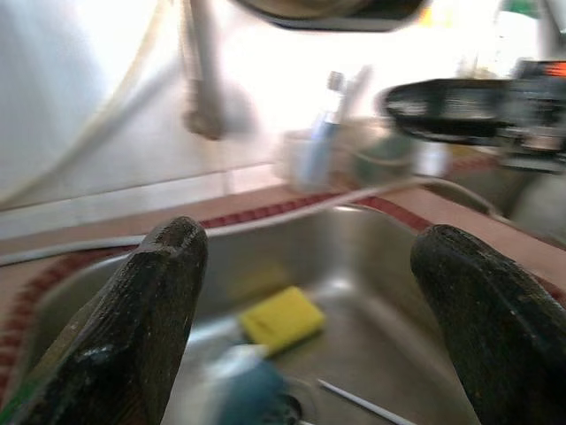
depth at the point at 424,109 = 189 mm
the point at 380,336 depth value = 465 mm
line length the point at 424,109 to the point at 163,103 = 337 mm
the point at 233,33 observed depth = 438 mm
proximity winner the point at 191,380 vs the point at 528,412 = the point at 528,412
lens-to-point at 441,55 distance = 481 mm
